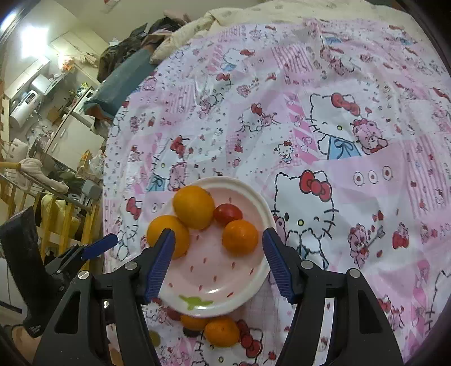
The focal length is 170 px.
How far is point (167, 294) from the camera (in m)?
0.20
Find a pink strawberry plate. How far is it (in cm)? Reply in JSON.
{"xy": [209, 282], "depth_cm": 20.9}
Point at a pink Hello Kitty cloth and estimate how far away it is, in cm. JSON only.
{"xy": [331, 116], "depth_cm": 20.8}
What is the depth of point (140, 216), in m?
0.31
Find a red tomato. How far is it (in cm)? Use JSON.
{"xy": [226, 212], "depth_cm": 22.2}
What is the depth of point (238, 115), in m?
0.29
